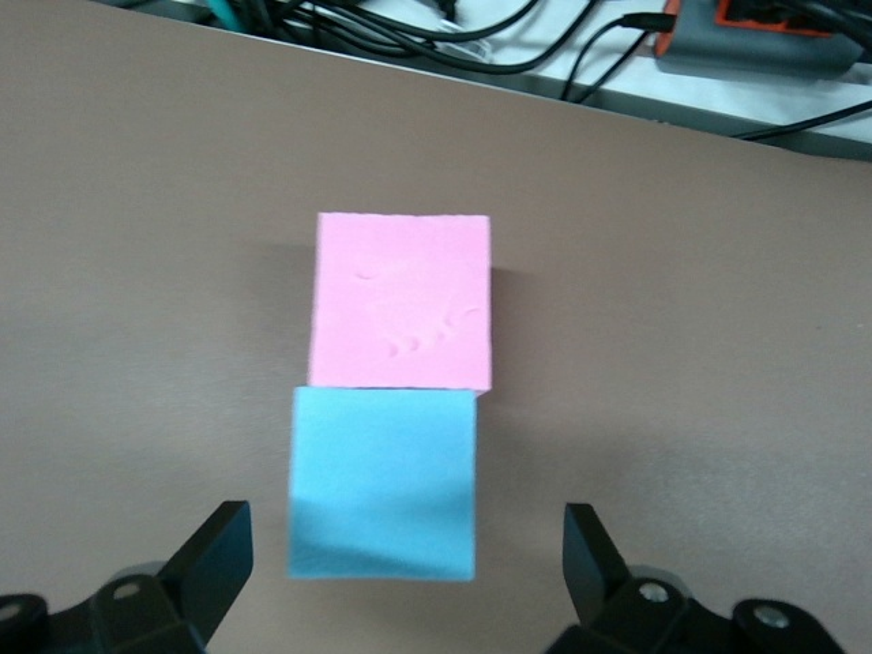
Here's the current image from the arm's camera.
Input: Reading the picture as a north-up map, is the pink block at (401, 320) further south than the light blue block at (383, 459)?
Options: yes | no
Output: no
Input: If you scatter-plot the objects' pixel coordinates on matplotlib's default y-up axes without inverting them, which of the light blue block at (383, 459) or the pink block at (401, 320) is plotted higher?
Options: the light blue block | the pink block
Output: the light blue block
